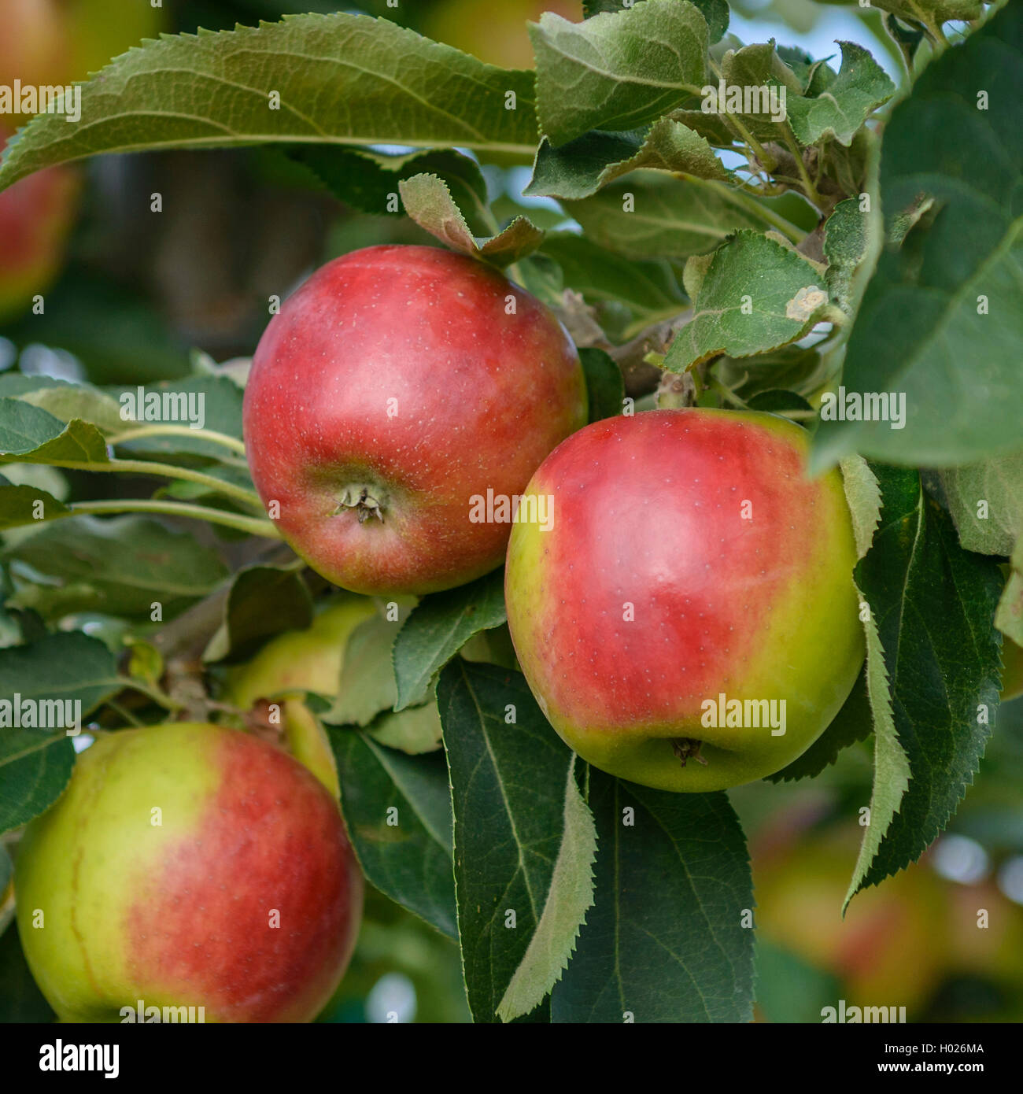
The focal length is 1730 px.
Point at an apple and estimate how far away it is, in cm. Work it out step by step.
Position in the image: (686, 596)
Opposite edges: (663, 412), (709, 787)
Apparent size = √((709 − 663)² + (787 − 412)²) = 378 px
Real size ≈ 6.9 cm
Depth = focal length × real size ÷ apparent size = 1730 × 6.9 ÷ 378 = 31.6 cm
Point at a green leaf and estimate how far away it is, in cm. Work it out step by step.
Position in the image: (925, 668)
Opposite edges: (915, 859), (918, 474)
Apparent size = √((918 − 915)² + (859 − 474)²) = 385 px
Real size ≈ 7.3 cm
Depth = focal length × real size ÷ apparent size = 1730 × 7.3 ÷ 385 = 32.8 cm
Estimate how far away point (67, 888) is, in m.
0.388
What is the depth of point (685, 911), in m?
0.379
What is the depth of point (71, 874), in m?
0.388
